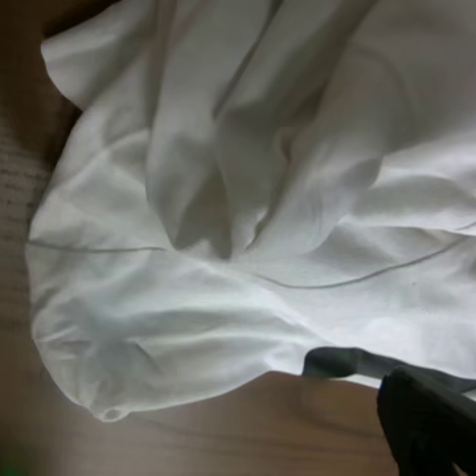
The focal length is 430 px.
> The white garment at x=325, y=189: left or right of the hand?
Right
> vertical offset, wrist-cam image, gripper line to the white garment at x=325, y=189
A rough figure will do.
Up by 46 mm
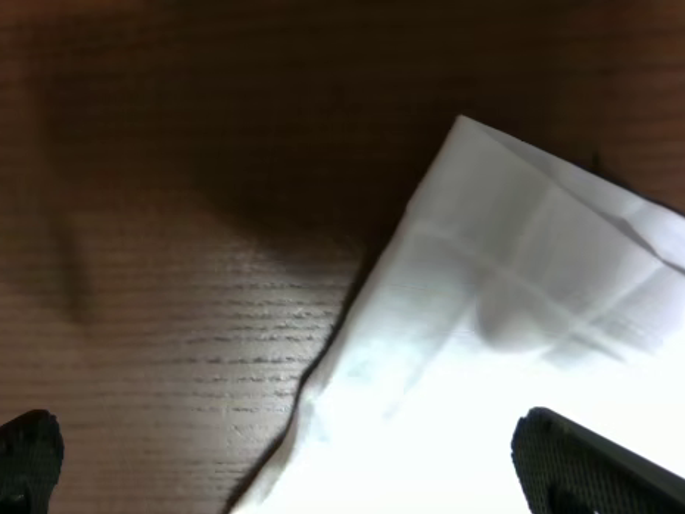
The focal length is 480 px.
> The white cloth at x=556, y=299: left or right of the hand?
Right
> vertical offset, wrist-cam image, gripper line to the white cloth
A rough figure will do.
Up by 16 mm
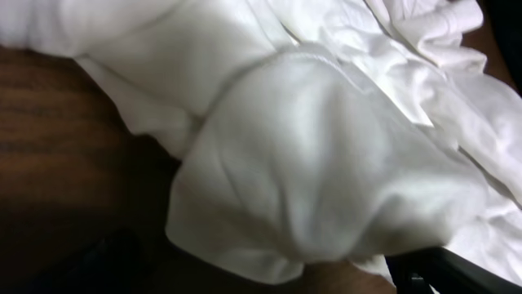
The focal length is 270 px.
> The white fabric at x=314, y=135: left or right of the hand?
Right
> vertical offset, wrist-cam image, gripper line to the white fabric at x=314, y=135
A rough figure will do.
Up by 38 mm
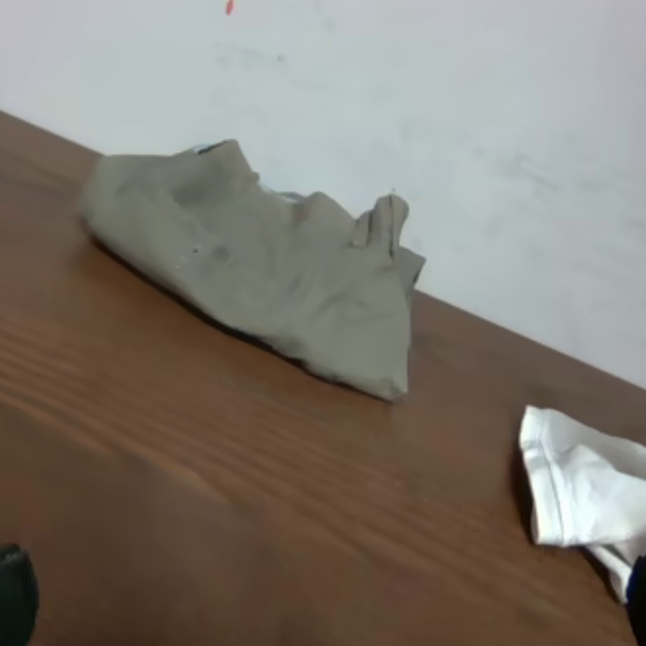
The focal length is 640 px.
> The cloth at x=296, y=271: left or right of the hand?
Left
